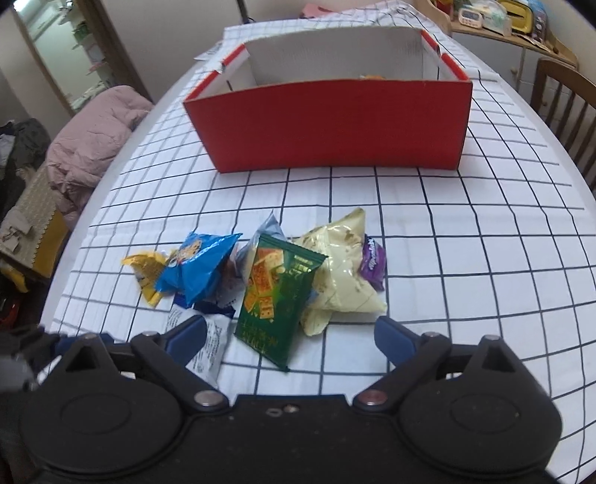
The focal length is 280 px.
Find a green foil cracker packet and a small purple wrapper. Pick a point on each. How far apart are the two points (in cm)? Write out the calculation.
Green foil cracker packet: at (284, 267), depth ≈ 18.2 cm
Small purple wrapper: at (373, 266), depth ≈ 20.1 cm
Difference across the image ≈ 6.6 cm
Depth difference = 20.1 - 18.2 = 1.9 cm
Total distance = sqrt(difference across the image^2 + depth difference^2) = sqrt(6.6^2 + 1.9^2) = 6.9 cm
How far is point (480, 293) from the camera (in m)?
0.18
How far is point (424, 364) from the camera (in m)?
0.07
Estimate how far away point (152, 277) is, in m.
0.24
